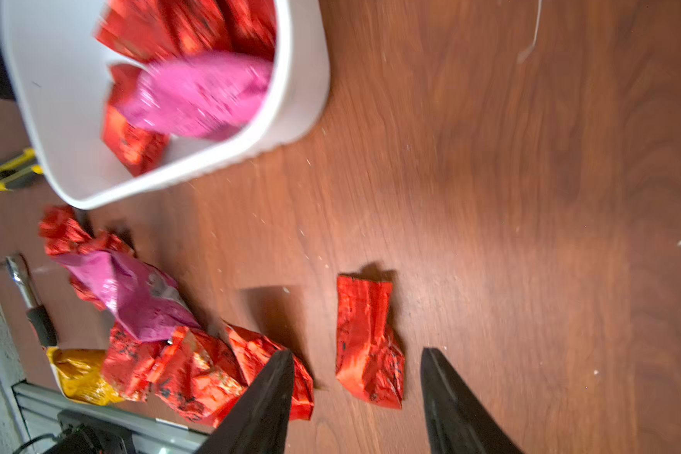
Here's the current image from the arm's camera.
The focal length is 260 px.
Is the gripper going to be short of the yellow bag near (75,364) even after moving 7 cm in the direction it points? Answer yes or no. yes
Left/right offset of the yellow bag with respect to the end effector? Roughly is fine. 30 cm left
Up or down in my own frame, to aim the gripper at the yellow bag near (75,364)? down
